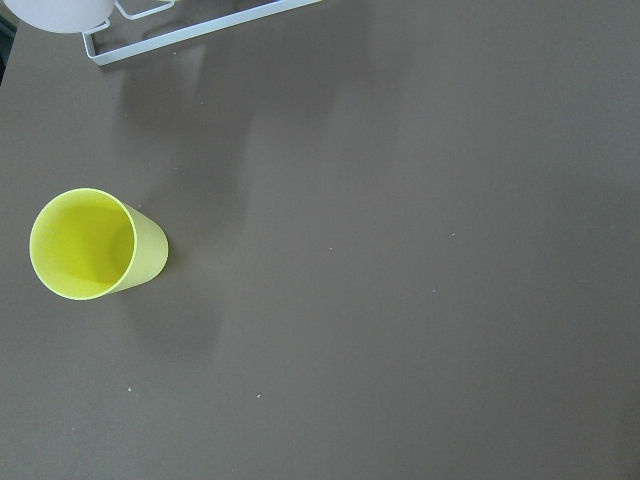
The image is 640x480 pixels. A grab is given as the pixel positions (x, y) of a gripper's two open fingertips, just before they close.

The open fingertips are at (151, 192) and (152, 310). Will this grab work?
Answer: No

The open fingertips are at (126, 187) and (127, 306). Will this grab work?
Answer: Yes

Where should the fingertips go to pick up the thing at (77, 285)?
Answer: [[93, 308], [114, 186]]

